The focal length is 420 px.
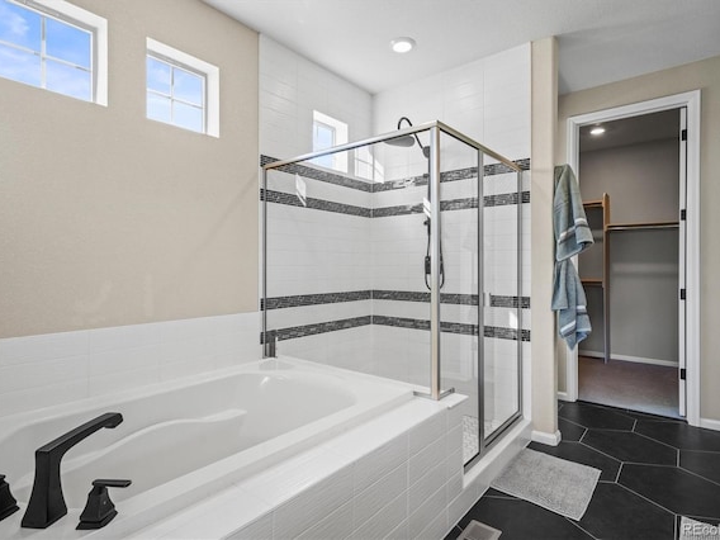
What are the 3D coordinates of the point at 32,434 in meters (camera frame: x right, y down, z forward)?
(-1.25, 0.63, 1.59)

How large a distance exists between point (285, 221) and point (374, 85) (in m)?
1.53

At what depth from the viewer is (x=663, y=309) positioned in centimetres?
466

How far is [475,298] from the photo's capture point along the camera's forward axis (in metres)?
2.55

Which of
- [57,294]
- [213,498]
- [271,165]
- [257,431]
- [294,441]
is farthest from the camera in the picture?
[271,165]

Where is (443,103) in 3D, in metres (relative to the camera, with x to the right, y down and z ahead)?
(0.64, -1.29, 3.22)

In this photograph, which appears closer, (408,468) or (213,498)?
(213,498)

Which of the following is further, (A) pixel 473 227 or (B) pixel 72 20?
(A) pixel 473 227

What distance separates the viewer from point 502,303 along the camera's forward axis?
2.80 m

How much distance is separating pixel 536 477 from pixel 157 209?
2464 millimetres

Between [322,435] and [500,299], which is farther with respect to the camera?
[500,299]

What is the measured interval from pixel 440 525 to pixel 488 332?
1.20 meters

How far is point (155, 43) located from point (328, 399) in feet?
6.66

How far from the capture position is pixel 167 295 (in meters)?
2.16

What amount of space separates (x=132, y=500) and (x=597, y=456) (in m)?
2.53

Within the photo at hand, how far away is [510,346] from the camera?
2812 millimetres

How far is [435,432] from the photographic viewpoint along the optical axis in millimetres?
1754

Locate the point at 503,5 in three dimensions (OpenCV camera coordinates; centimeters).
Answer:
(83, -152, 239)

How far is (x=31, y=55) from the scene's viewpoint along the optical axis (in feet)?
5.94

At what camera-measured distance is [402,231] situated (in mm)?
2598

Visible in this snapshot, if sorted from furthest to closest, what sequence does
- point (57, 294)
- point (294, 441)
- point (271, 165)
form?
point (271, 165) > point (57, 294) > point (294, 441)

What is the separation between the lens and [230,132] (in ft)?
8.10

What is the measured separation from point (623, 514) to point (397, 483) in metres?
1.22
